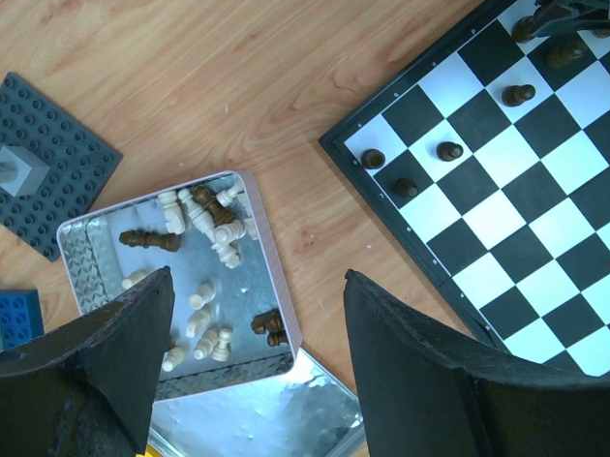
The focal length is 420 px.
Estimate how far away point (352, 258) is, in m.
0.376
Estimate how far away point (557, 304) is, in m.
0.339
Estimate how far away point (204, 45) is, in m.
0.359
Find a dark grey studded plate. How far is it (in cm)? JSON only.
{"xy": [24, 122], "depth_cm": 38.3}
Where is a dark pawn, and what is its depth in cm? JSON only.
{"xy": [518, 94], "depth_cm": 29.7}
